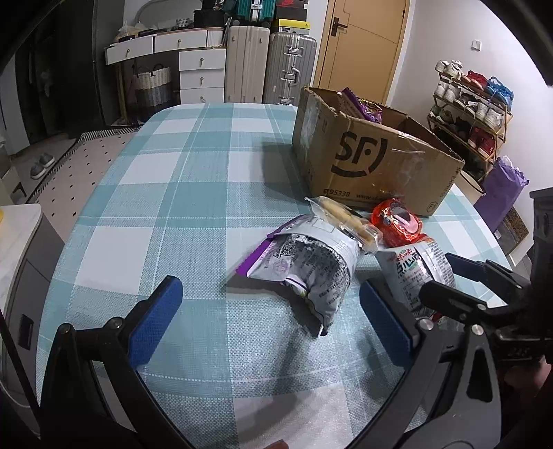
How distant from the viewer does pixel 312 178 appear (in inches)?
9.15

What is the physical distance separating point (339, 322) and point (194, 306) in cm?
11.3

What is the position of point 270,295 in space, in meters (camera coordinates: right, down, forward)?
(0.000, 0.062, 0.159)

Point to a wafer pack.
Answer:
[346, 221]

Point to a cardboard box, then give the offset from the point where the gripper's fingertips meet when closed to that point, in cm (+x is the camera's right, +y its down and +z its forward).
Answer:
[363, 162], offset (9.3, -8.9, 6.4)

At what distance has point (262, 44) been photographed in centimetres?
113.7

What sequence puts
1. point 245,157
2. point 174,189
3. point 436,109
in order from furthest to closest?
point 436,109, point 245,157, point 174,189

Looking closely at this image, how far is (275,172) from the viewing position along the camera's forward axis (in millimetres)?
277

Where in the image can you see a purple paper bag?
(505, 190)

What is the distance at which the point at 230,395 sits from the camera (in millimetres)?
101

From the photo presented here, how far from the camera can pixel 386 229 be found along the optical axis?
0.661 feet

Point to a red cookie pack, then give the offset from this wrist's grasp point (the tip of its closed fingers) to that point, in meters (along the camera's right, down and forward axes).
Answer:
[397, 225], offset (0.135, -0.026, 0.066)

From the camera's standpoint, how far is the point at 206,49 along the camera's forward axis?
111.5cm

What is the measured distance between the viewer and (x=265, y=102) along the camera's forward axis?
4.939ft

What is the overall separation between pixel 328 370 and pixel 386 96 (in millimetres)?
2755

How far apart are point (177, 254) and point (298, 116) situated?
0.834ft

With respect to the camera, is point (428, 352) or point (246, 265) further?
point (246, 265)

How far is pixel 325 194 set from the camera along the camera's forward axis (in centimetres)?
22.4

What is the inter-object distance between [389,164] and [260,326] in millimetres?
196

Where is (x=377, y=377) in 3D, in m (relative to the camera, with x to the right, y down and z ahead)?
(0.083, 0.124, 0.113)

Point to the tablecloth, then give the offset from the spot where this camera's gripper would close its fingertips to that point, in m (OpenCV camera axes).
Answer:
(194, 193), offset (-0.087, -0.061, 0.100)

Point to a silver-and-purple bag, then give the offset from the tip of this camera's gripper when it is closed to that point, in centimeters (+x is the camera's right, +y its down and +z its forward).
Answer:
(311, 273), offset (3.0, 0.6, 1.7)

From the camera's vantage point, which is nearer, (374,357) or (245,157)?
(374,357)
